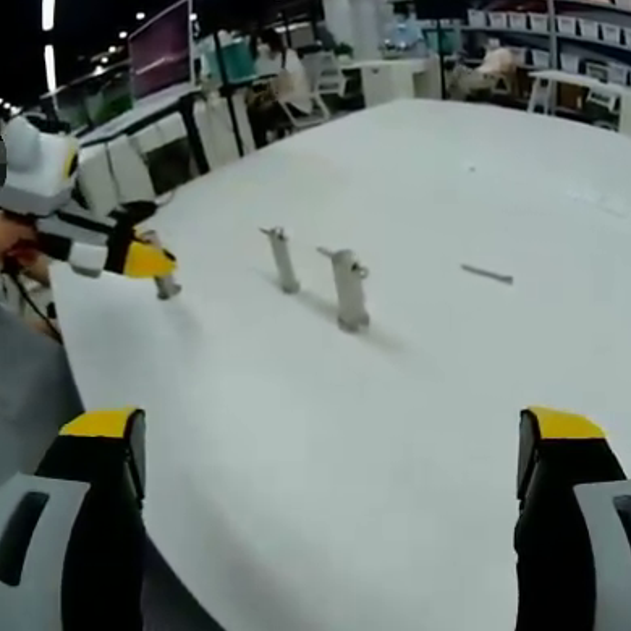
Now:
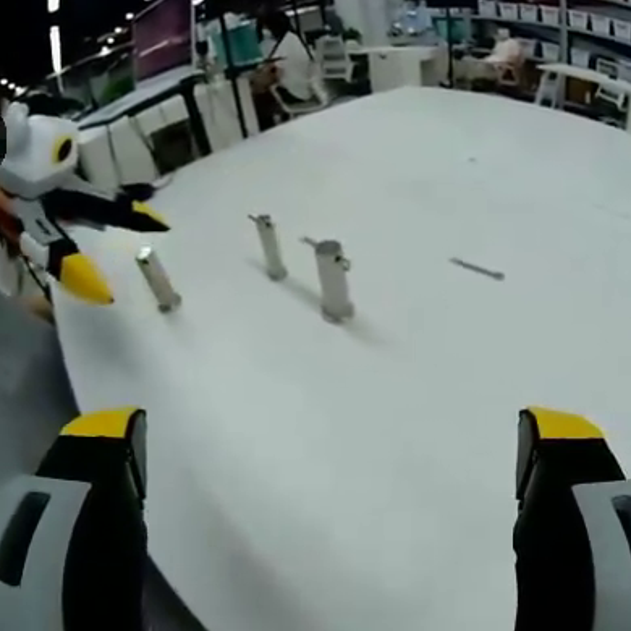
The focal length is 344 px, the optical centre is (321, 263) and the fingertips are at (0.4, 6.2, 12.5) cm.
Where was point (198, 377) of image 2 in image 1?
[212, 388]
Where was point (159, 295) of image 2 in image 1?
[169, 308]
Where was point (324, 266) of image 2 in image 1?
[341, 275]
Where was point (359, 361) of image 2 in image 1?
[373, 370]
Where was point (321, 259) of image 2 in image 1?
[337, 269]
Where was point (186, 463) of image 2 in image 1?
[185, 468]
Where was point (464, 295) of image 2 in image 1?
[474, 301]
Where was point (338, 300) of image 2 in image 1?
[355, 309]
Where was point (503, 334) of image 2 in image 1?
[514, 336]
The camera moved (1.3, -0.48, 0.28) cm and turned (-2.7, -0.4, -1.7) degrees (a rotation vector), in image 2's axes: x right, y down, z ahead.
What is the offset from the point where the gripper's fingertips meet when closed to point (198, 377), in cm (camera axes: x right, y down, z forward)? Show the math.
In image 1: (212, 388)
Lens distortion: too large to triangulate
Depth: about 24.0 cm
Right of the camera: about -9.4 cm
Down from the camera: about 8.7 cm
From the fingertips = (right, down, depth) - fingertips = (-9.4, 8.7, 24.0) - (0.4, 6.2, 12.5) = (-9.8, 2.5, 11.5) cm
Is that point where the fingertips would close? no
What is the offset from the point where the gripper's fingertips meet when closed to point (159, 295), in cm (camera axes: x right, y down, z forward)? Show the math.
In image 1: (169, 308)
Lens distortion: too large to triangulate
Depth: about 29.4 cm
Right of the camera: about -15.0 cm
Down from the camera: about 3.0 cm
From the fingertips = (right, down, depth) - fingertips = (-15.0, 3.0, 29.4) - (0.4, 6.2, 12.5) = (-15.4, -3.2, 16.9) cm
Is that point where the fingertips would close? no
